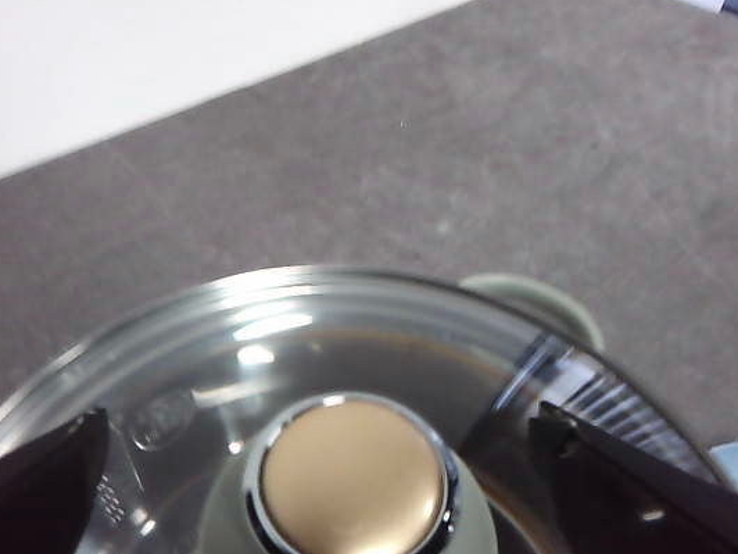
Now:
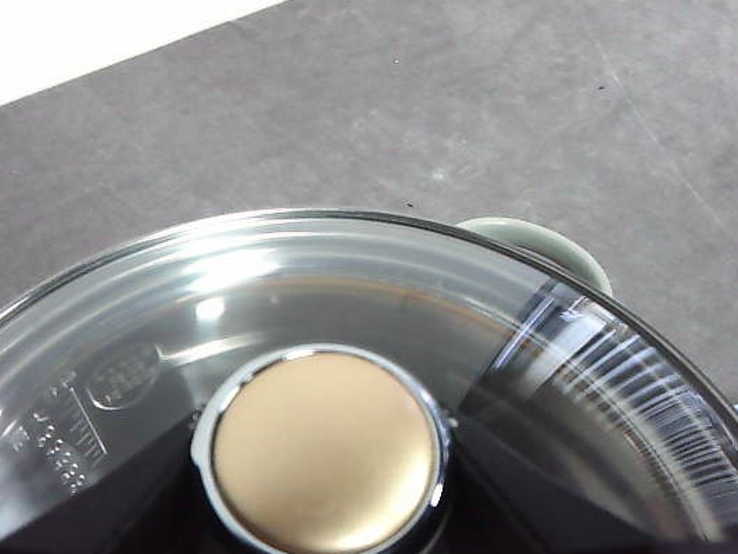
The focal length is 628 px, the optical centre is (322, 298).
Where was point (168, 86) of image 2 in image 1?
[190, 147]
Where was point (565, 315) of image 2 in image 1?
[558, 364]
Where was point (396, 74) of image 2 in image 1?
[401, 134]
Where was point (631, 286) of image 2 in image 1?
[626, 332]
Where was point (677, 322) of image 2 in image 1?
[670, 366]
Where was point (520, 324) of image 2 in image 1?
[518, 371]
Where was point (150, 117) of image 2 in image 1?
[173, 175]
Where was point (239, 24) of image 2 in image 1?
[254, 89]
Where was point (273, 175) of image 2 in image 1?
[289, 229]
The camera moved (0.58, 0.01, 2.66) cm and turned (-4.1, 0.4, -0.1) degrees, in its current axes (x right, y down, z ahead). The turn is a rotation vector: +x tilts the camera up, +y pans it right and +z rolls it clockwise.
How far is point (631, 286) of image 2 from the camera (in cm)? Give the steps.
Same point in image 1: (626, 332)
Lens distortion: small
With the camera's turn undone = (626, 332) rotated by (4.1, -0.4, 0.1) degrees = (620, 288)
Parallax in x = 620 - 631 = -11 px
Pixels from centre = 620 - 322 = 298 px
Depth = (focal length * move right - pixels from centre * move ahead) / parallax = (628 * 0.58 - 298 * 2.66) / (-11) = (364.24 - 792.68) / (-11) = -428.44 / (-11) = 38.9 cm
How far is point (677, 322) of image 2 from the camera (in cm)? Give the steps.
Same point in image 1: (670, 366)
Lens distortion: small
With the camera's turn undone = (670, 366) rotated by (4.1, -0.4, 0.1) degrees = (662, 321)
Parallax in x = 662 - 677 = -15 px
Pixels from centre = 662 - 322 = 340 px
Depth = (focal length * move right - pixels from centre * move ahead) / parallax = (628 * 0.58 - 340 * 2.66) / (-15) = (364.24 - 904.4) / (-15) = -540.16 / (-15) = 36.0 cm
